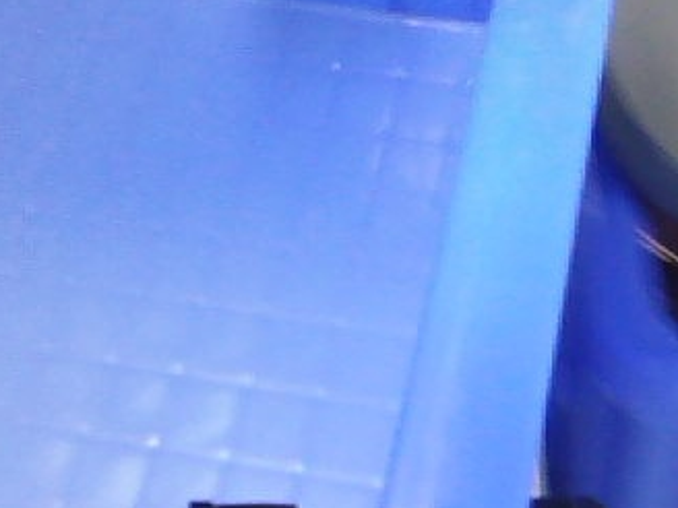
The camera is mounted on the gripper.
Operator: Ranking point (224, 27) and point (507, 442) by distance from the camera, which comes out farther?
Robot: I'd go with point (224, 27).
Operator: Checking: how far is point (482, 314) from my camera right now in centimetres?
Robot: It's about 13.1 cm away.
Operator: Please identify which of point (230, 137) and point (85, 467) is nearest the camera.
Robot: Point (85, 467) is nearer the lens.
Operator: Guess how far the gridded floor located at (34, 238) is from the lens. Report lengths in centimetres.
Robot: 30.8 cm, roughly.
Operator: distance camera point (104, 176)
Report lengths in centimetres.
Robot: Its depth is about 31.7 cm.
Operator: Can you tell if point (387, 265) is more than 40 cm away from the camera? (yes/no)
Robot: no
